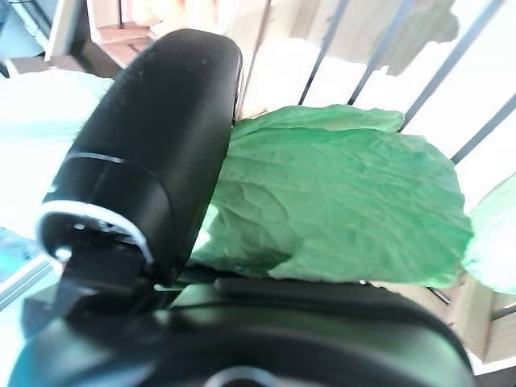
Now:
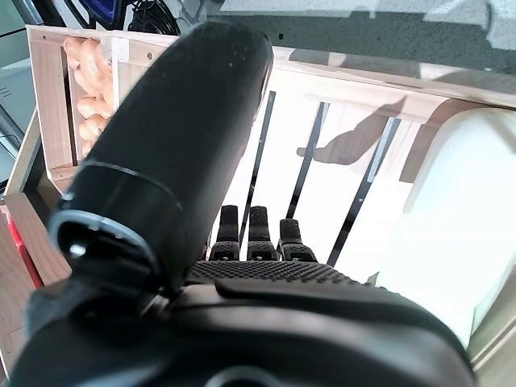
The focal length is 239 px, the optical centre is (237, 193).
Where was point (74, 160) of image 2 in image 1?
[120, 20]
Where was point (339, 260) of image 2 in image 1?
[503, 134]
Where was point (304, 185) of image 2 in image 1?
[487, 33]
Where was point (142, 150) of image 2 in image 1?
on the gripper
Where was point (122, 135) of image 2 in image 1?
on the gripper
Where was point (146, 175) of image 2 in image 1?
on the gripper
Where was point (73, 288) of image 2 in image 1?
on the gripper
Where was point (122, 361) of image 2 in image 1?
on the gripper
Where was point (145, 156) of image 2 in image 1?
on the gripper
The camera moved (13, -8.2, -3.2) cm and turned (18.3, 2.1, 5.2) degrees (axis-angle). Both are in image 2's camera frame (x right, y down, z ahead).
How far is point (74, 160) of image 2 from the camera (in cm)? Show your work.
Same point in image 1: (120, 20)
Lens distortion: small
Without the rotation = (120, 20) rotated by (-18.3, -2.1, -5.2) degrees = (117, 125)
Shift in x = 117 − 74 = 43 px
Pixels from centre = 117 − 237 = -120 px
Depth = (focal length × move right − pixels from centre × move ahead) ÷ shift = (239 × 13 − (-120) × (-3.2)) ÷ 43 = (3107 − 384) ÷ 43 = 2723 ÷ 43 = 63.3 cm
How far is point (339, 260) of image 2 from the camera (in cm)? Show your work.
Same point in image 1: (503, 134)
Lens distortion: too large to triangulate
Depth ≈ 28.2 cm
